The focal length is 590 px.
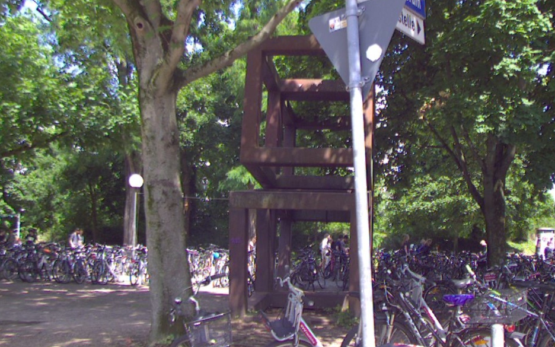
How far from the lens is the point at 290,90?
12.2 meters

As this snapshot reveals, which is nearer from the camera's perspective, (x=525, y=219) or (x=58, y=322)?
(x=58, y=322)

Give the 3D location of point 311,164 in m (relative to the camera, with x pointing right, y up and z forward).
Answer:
(0.57, 0.15, 9.90)

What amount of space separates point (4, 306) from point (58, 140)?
182 inches

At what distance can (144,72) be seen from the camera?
245 inches

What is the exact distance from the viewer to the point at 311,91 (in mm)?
12135

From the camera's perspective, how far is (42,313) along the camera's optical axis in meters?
11.0

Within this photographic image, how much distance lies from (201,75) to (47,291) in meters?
10.9

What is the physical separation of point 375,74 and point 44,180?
3432 cm

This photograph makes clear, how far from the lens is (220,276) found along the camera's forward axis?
4.69 metres

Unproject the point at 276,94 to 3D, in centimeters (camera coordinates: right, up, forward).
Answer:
(-2, 155, 1215)

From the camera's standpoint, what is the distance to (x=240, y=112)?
3335 cm

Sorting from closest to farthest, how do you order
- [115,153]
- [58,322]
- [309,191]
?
[58,322] → [309,191] → [115,153]

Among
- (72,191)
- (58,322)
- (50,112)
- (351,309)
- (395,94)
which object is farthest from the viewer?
(72,191)

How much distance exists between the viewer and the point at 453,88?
35.2 feet

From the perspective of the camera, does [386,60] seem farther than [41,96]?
No

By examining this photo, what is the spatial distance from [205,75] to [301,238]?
32.0 meters

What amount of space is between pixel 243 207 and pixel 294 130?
205 inches

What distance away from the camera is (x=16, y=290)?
1502 centimetres

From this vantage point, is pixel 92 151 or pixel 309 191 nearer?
pixel 309 191

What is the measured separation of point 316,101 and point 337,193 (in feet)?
11.4

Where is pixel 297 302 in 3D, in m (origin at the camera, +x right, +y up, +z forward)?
(0.38, -2.39, 11.17)

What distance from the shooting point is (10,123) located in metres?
13.1
